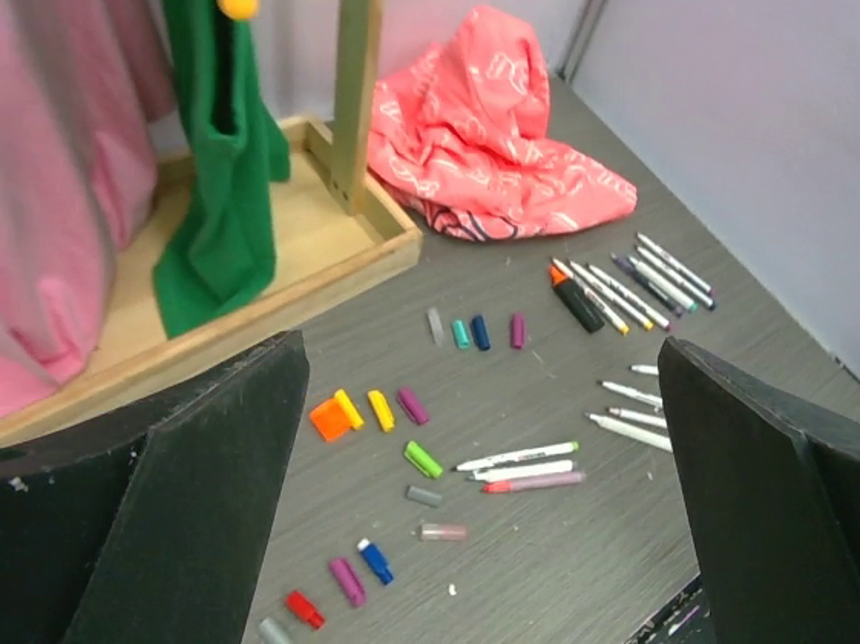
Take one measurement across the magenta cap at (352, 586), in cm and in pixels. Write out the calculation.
Real span ≈ 4.2 cm
Edge pixels: (335, 558), (363, 604)
Span in pixels = √((363 − 335)² + (604 − 558)²) = 54 px
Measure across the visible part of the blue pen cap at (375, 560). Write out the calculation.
Real span ≈ 4.1 cm
Edge pixels: (361, 539), (389, 582)
Span in pixels = √((389 − 361)² + (582 − 539)²) = 51 px
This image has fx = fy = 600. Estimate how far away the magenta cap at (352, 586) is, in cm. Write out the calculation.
Distance from the camera = focal length × real span / span in pixels = 600 × 4.2 / 54 = 46.7 cm
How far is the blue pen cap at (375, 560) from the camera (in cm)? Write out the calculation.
Distance from the camera = focal length × real span / span in pixels = 600 × 4.1 / 51 = 48.2 cm
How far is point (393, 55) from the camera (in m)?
0.844
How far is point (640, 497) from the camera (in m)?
0.603
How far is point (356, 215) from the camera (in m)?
0.718
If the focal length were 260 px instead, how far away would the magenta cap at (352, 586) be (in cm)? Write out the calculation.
Distance from the camera = focal length × real span / span in pixels = 260 × 4.2 / 54 = 20.2 cm
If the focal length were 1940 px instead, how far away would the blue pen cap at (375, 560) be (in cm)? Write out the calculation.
Distance from the camera = focal length × real span / span in pixels = 1940 × 4.1 / 51 = 156.0 cm
